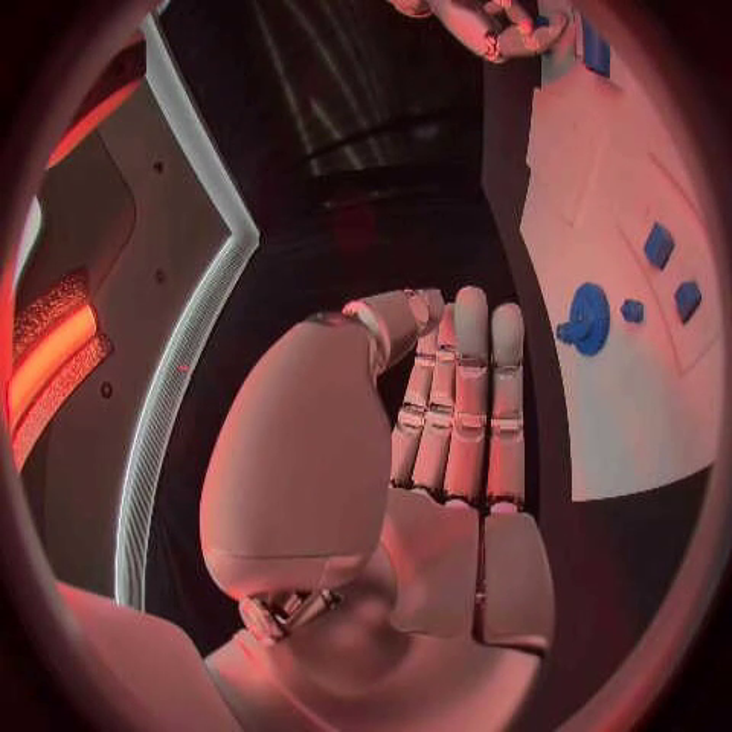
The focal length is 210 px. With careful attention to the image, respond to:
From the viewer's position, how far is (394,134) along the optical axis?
946 mm

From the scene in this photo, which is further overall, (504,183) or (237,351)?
(237,351)

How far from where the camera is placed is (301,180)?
4.149ft

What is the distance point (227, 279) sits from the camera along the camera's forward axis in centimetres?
135.1

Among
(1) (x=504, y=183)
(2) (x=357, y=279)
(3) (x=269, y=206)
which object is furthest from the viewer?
(3) (x=269, y=206)

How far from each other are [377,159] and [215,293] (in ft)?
4.54

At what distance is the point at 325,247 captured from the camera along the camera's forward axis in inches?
47.10

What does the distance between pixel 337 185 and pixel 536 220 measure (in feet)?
4.62

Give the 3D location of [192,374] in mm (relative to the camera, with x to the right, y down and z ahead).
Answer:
(-1277, 50, 1184)

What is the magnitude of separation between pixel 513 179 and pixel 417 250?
2.270 ft

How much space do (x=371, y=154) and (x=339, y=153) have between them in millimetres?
221

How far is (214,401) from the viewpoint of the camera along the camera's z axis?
40.09 inches

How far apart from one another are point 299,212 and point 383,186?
0.70m

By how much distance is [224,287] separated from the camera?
1339mm

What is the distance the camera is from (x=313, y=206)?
4.536ft

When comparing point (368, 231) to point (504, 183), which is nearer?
point (504, 183)

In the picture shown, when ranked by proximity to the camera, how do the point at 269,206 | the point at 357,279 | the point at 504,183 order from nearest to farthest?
the point at 504,183
the point at 357,279
the point at 269,206

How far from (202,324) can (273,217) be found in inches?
36.05

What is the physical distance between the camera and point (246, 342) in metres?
1.10

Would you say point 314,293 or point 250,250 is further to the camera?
point 250,250

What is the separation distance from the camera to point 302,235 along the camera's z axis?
1.34 meters

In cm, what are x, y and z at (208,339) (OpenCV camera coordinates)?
(-119.4, -15.9, 126.4)

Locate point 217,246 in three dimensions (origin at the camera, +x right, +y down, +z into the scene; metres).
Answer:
(-1.166, -0.740, 1.242)
